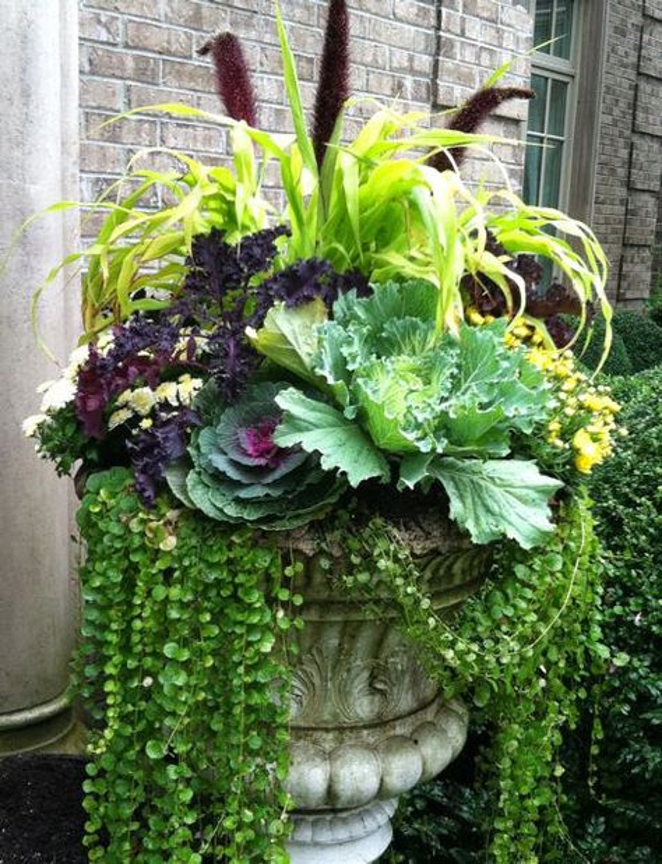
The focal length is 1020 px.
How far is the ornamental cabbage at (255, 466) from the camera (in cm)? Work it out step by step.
Opposite edges: (166, 481), (280, 409)
Real size ≈ 21.5 cm
Apparent size = √((280 − 166)² + (481 − 409)²) = 135 px
Depth = focal length × real size / apparent size = 1020 × 21.5 / 135 = 162.4 cm
